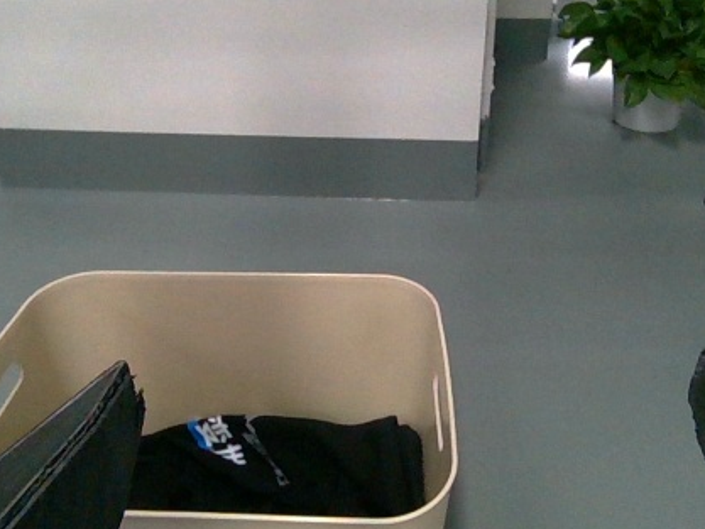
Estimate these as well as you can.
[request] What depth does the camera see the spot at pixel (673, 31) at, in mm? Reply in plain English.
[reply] It's 1323 millimeters away.
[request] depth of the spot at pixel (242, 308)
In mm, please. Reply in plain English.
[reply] Estimated at 623 millimeters.
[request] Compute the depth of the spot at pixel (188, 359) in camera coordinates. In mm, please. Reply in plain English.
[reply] Around 656 millimeters.
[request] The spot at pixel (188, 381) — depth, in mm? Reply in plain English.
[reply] That's 672 millimeters.
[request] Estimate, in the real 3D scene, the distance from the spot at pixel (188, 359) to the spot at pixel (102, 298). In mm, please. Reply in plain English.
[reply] Close to 102 millimeters.
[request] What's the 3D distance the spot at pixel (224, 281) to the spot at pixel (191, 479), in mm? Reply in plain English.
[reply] I get 187 millimeters.
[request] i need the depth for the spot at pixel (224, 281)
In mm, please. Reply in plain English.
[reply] Roughly 606 millimeters.
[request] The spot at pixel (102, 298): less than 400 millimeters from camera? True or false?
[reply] false
